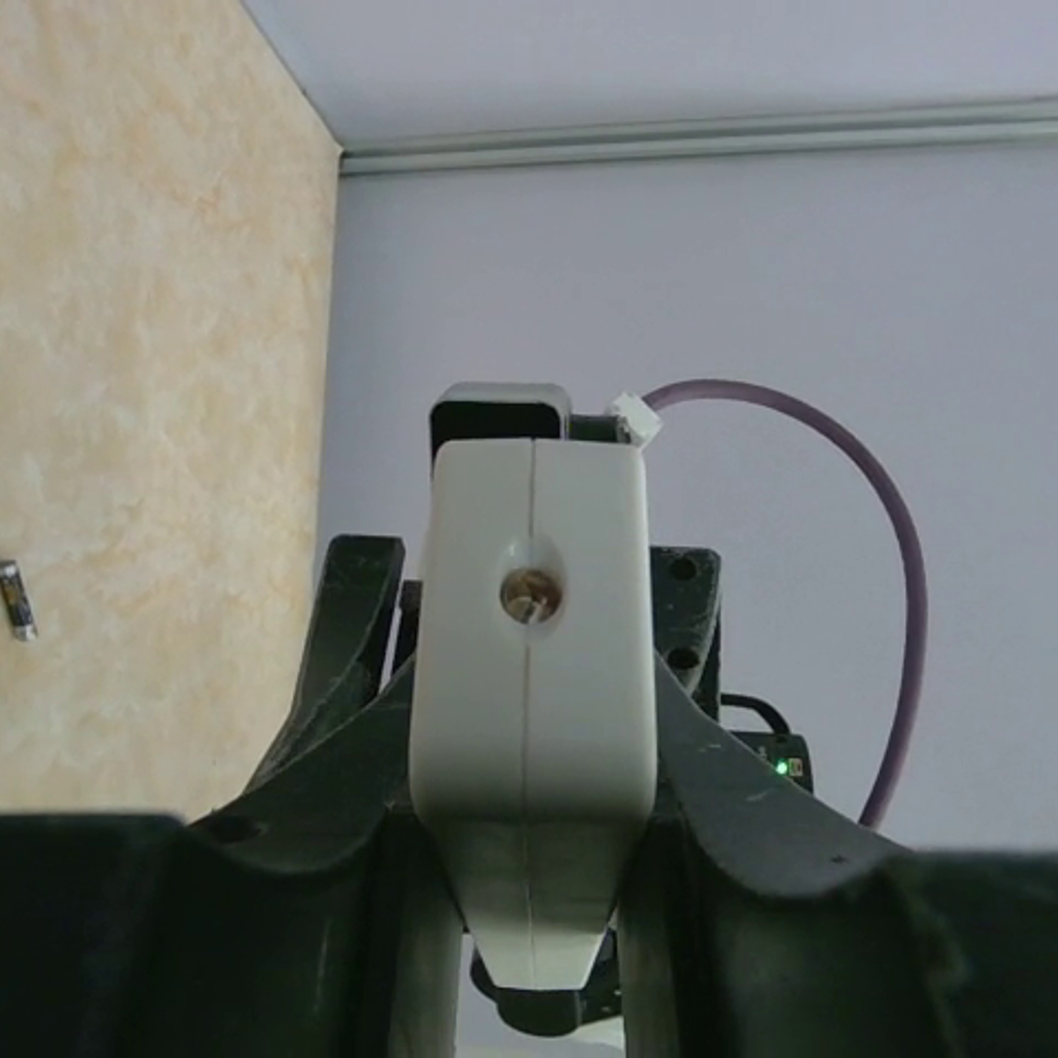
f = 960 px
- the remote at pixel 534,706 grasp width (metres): 0.02
